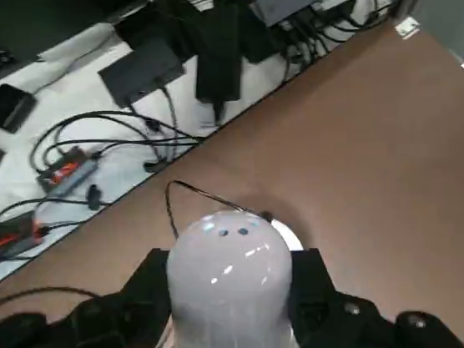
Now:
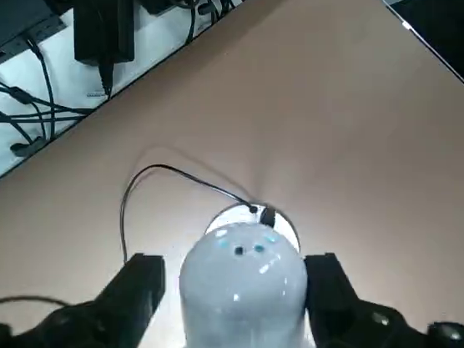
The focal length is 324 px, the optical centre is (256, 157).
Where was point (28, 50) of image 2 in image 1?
[159, 89]
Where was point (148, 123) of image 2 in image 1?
[250, 149]
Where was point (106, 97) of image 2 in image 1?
[216, 128]
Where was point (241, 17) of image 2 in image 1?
[324, 66]
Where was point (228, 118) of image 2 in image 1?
[316, 148]
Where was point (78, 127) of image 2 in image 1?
[194, 151]
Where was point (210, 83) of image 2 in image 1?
[301, 118]
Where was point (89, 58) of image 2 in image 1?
[206, 97]
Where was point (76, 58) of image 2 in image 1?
[196, 97]
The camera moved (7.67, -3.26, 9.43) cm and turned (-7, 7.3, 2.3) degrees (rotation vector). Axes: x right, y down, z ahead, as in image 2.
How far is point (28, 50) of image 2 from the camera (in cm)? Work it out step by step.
In image 1: (159, 89)
Lens distortion: small
Without the rotation = (159, 89) rotated by (7, -7.3, -2.3) degrees = (104, 47)
Shift in x = 104 - 28 = 76 px
Pixels from centre = 104 - 256 = -152 px
Depth = (focal length × move right - pixels from centre × move ahead) / shift = (324 × 7.67 - (-152) × 9.43) / 76 = (2485.08 - (-1433.36)) / 76 = 3918.44 / 76 = 51.6 cm
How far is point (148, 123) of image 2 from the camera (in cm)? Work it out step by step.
In image 1: (250, 149)
Lens distortion: small
Without the rotation = (250, 149) rotated by (7, -7.3, -2.3) degrees = (207, 110)
Shift in x = 207 - 148 = 59 px
Pixels from centre = 207 - 256 = -49 px
Depth = (focal length × move right - pixels from centre × move ahead) / shift = (324 × 7.67 - (-49) × 9.43) / 59 = (2485.08 - (-462.07)) / 59 = 2947.15 / 59 = 50.0 cm
